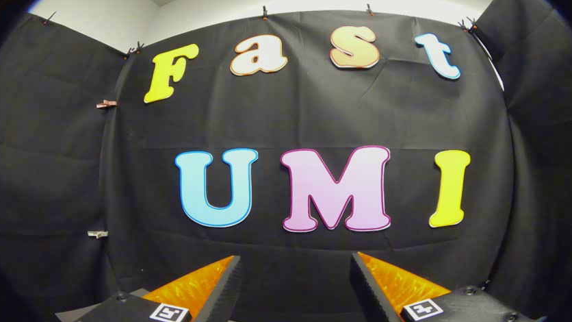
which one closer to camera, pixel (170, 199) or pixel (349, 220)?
pixel (349, 220)
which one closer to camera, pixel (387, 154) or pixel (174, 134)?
pixel (387, 154)
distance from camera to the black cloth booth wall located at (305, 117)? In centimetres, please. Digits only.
73
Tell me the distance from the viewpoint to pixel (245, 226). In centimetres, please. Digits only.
72
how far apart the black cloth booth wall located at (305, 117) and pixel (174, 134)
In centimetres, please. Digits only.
52
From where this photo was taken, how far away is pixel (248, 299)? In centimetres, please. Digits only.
69
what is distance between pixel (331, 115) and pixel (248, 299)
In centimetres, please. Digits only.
86
